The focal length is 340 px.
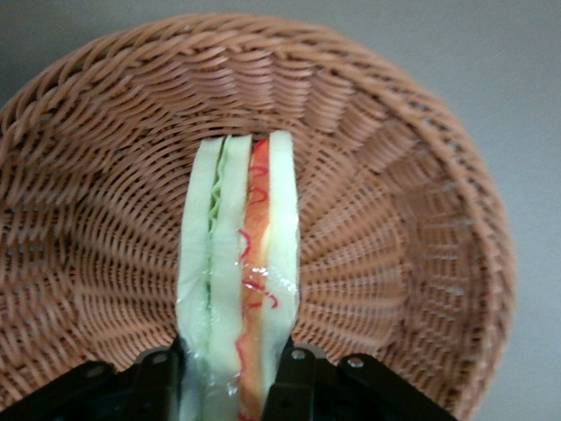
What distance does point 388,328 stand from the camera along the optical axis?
0.222 m

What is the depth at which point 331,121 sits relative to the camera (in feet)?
0.601

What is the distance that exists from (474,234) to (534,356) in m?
0.150

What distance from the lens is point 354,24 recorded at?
0.643 ft

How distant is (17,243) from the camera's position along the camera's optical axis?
0.186m

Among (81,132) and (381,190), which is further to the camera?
(381,190)

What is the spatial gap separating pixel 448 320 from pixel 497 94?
0.138 meters

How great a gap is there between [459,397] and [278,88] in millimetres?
193

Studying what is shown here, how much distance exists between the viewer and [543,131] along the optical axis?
8.28 inches

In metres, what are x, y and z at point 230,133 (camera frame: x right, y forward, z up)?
(-0.027, 0.192, 0.043)

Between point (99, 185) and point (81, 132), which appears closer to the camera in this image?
point (81, 132)

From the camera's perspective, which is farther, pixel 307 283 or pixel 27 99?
pixel 307 283

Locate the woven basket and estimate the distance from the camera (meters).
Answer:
(405, 229), 0.206 meters

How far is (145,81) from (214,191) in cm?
6.6

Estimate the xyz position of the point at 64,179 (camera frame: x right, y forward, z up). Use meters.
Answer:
(-0.119, 0.189, 0.017)

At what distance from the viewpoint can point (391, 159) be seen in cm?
18.3

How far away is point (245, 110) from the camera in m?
0.189

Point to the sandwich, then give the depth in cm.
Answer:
(241,255), 13.1 cm

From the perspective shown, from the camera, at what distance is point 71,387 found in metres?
0.094
